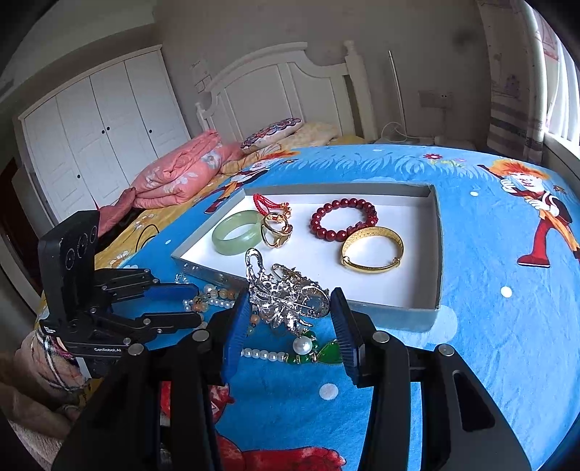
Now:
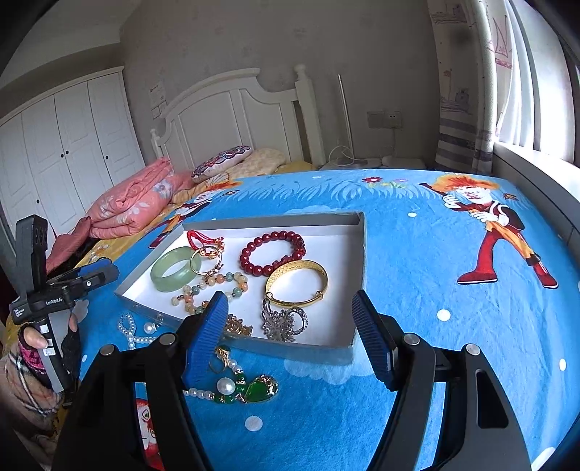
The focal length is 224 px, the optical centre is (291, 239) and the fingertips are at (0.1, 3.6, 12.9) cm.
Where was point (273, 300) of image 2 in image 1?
[350, 264]
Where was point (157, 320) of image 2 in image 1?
[219, 282]
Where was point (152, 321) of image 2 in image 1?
[213, 283]
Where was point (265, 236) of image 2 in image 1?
[334, 202]
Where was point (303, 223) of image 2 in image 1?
[373, 192]
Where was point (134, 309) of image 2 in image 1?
[193, 272]
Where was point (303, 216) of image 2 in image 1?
[374, 184]
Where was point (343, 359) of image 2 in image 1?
[421, 326]
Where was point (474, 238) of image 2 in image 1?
[529, 224]
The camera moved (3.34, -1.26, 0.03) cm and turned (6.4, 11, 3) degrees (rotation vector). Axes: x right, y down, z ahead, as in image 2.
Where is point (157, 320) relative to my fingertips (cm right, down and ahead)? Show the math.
Match in image 1: (219, 282)
Lens distortion: too large to triangulate
Estimated depth ≈ 19.9 cm
Right of the camera ≈ -14.5 cm
Down from the camera ≈ 8.7 cm
Offset = (right, down, depth) - fingertips = (-14.5, 8.7, 19.9) - (0.1, 3.6, 12.9) = (-14.6, 5.1, 7.0) cm
If I closed now, would that point be between the fingertips? no
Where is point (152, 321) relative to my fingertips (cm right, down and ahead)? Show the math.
Match in image 1: (213, 283)
Lens distortion: too large to triangulate
Estimated depth ≈ 20.7 cm
Right of the camera ≈ -15.9 cm
Down from the camera ≈ 9.4 cm
Offset = (right, down, depth) - fingertips = (-15.9, 9.4, 20.7) - (0.1, 3.6, 12.9) = (-16.0, 5.8, 7.8) cm
If I closed now, would that point be between the fingertips? no
